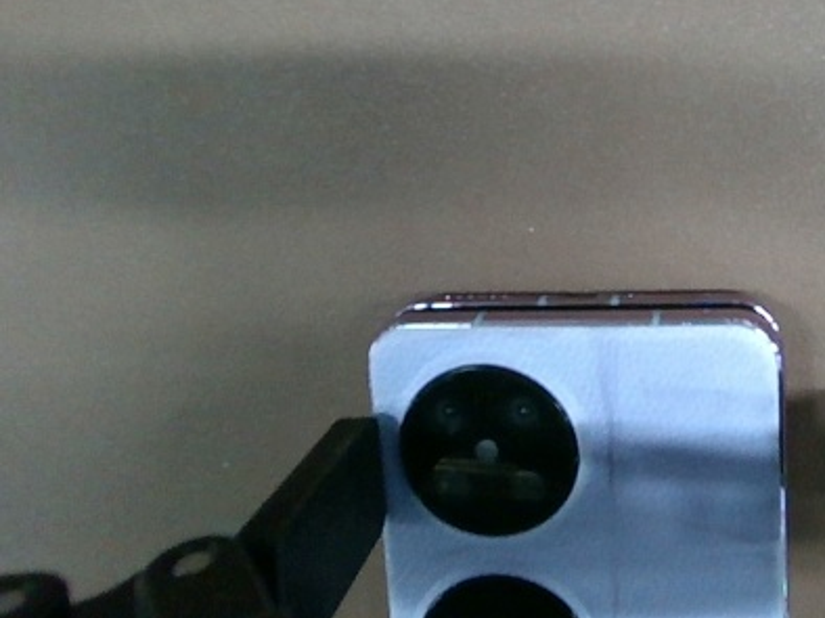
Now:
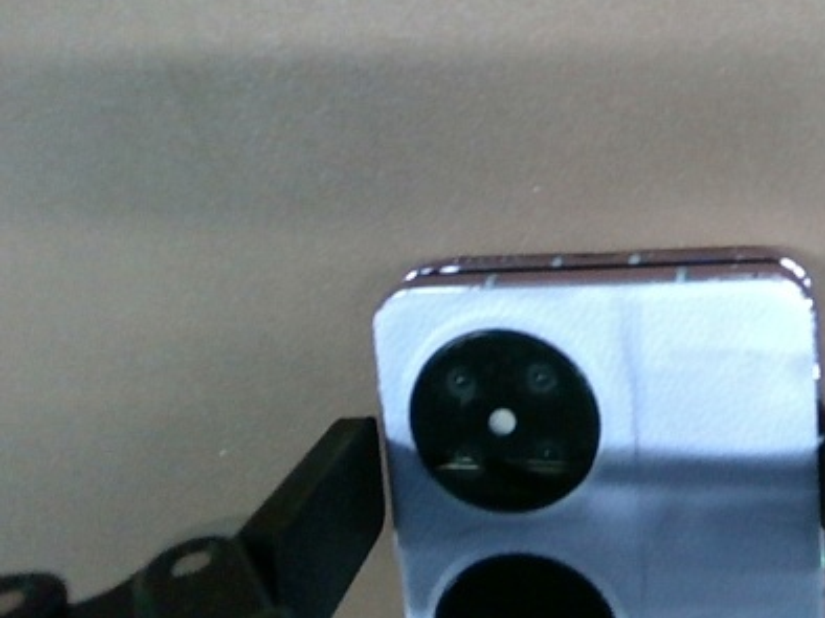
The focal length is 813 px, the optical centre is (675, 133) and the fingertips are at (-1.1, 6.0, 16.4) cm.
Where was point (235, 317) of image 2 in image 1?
[240, 318]
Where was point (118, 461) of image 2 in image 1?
[123, 464]
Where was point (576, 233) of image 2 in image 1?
[563, 263]
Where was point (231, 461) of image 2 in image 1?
[232, 462]
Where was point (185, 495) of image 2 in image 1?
[186, 495]
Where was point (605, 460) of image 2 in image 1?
[582, 490]
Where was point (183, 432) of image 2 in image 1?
[186, 438]
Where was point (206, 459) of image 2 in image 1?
[208, 459]
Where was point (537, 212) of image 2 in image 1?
[525, 239]
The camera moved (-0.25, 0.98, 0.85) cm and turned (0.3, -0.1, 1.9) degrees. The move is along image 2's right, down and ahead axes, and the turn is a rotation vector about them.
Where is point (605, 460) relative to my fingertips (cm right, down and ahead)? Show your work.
Match in image 1: (582, 490)
Lens distortion: small
Without the rotation = (582, 490) rotated by (-0.3, 0.1, -1.9) degrees = (595, 498)
Disparity in y = 498 - 460 = 38 px
Pixels from centre = 498 - 133 = 365 px
Depth = (focal length * move down - pixels from centre * move ahead) / disparity = (813 * 0.98 - 365 * 0.85) / 38 = (796.74 - 310.25) / 38 = 486.49 / 38 = 12.8 cm
Right of the camera = (x - centre x) * depth / focal length = (605 - 675) * 12.8 / 813 = -1.1 cm
Down from the camera = (y - centre y) * depth / focal length = (460 - 133) * 12.8 / 813 = 5.1 cm
Offset = (right, down, depth) - fingertips = (-1.1, 5.1, 12.8) - (-1.1, 6.0, 16.4) = (0.0, -0.9, -3.6) cm
Is that point where the fingertips would close? maybe
